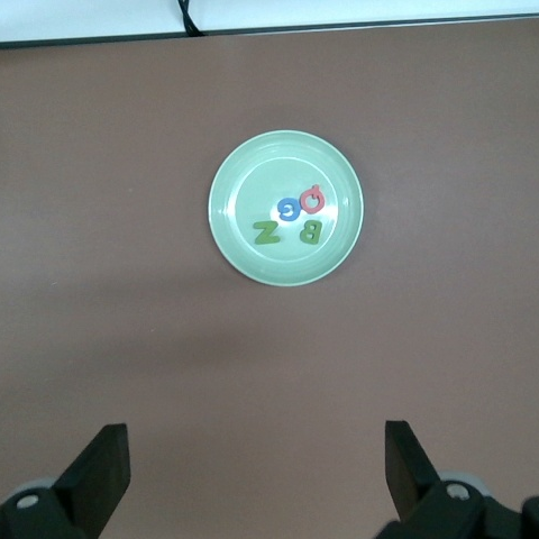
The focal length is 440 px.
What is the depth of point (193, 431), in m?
0.598
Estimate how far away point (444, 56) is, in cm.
56.3
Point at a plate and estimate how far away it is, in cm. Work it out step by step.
Pixel: (286, 195)
Edges: (286, 130), (286, 285)
Size in the image = 285 - 130 = 155 px
Actual size: about 19.7 cm
Distance = focal length * actual size / size in the image = 440 * 19.7 / 155 = 55.9 cm
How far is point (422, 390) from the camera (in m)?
0.591
